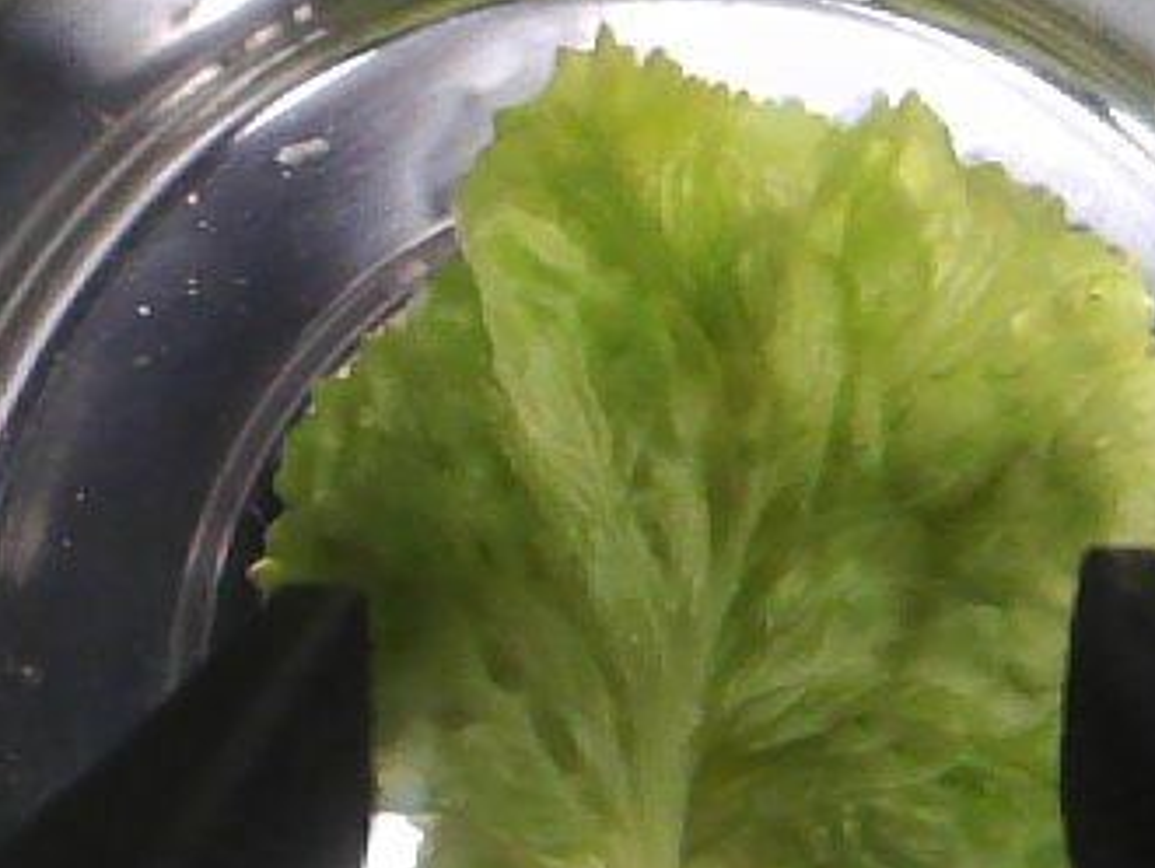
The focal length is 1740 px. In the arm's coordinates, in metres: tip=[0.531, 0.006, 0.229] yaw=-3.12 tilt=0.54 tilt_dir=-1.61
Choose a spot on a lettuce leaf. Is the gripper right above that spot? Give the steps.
Lettuce leaf: at (715, 491)
Where the gripper would land: (668, 621)
Error right in the picture: about 0.005 m
Error up in the picture: about 0.015 m
Picture right, in the arm's axes = (cos(yaw), sin(yaw)) = (cos(-3.12), sin(-3.12)) = (-1.000, -0.022)
Picture up, in the arm's axes = (-sin(yaw), cos(yaw)) = (0.022, -1.000)
Move = error right * picture right + error up * picture up = 0.005 * (-1.000, -0.022) + 0.015 * (0.022, -1.000) = (-0.005, -0.015) m
Goal = tip + move = (0.531, 0.006) + (-0.005, -0.015) = (0.526, -0.009) m
Distance to move = sqrt((-0.005)^2 + (-0.015)^2) = 0.016 m
Lined up (within 0.02 m)? 0.016 < 0.02, so yes
